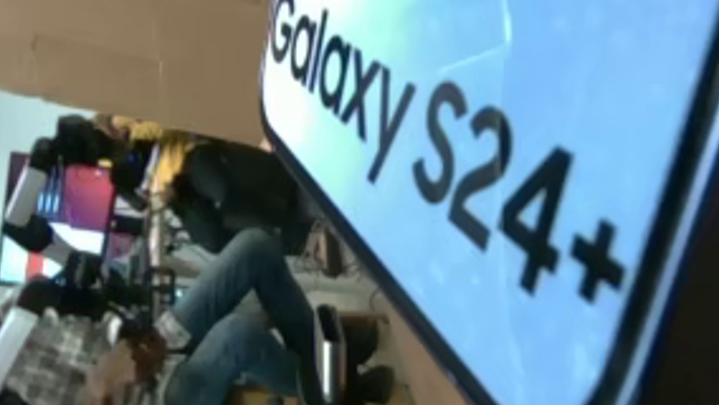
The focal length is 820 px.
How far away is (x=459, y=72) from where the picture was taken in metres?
0.06

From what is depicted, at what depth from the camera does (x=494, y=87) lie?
5.6 centimetres

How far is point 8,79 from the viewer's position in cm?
95.8

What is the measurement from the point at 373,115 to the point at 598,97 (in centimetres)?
3.0

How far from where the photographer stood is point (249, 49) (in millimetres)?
947

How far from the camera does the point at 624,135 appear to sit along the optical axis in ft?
0.15

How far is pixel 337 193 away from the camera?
0.264ft

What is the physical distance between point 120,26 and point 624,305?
956 millimetres

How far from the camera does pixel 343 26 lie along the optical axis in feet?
0.27

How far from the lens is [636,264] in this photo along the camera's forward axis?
0.140 feet

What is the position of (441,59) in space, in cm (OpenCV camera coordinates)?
(0.6, -1.1, 6.3)

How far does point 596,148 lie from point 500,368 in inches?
0.62

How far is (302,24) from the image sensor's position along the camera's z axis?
0.09 m

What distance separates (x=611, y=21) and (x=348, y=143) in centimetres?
3.7

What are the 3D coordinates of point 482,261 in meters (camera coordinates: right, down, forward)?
(0.008, 0.004, 0.056)

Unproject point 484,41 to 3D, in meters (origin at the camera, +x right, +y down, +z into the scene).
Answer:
(0.009, -0.011, 0.058)
